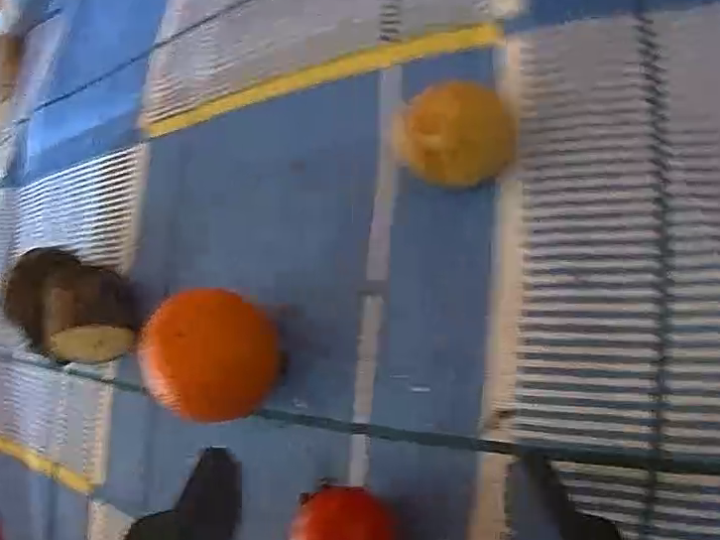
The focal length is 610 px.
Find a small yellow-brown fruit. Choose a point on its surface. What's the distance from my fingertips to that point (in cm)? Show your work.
Where the fingertips would meet: pixel (377, 465), depth ≈ 12.9 cm
Small yellow-brown fruit: pixel (453, 134), depth ≈ 13.4 cm
Forward = object depth - fingertip depth = 13.4 - 12.9 = 0.5 cm
Right of the fingertips ≈ 1.7 cm
Down from the fingertips ≈ -7.3 cm
Distance = √(forward² + right² + down²) = √(0.5² + 1.7² + (-7.3)²) = 7.5 cm
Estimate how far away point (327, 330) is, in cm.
17.1
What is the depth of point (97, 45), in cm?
30.5
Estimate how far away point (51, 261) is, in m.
0.225
